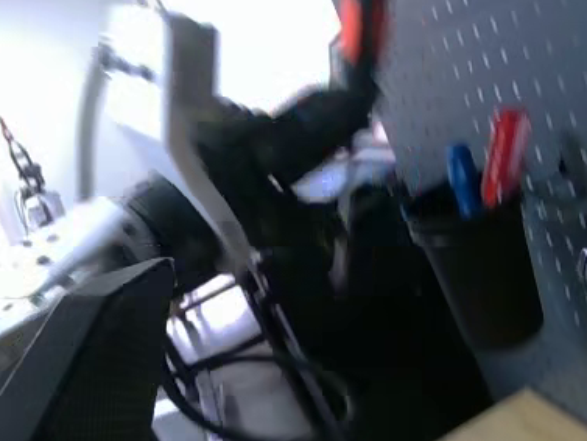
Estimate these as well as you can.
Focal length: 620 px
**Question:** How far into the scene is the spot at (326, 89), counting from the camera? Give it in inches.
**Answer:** 11.6 inches.

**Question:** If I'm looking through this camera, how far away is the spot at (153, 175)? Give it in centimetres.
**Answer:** 25.4 centimetres.

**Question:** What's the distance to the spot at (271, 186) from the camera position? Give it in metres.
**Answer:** 0.268 metres.

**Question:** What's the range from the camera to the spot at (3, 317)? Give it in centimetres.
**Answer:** 22.6 centimetres.

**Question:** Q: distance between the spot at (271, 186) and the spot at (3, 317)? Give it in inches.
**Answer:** 4.6 inches.

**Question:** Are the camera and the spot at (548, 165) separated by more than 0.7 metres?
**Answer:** No.

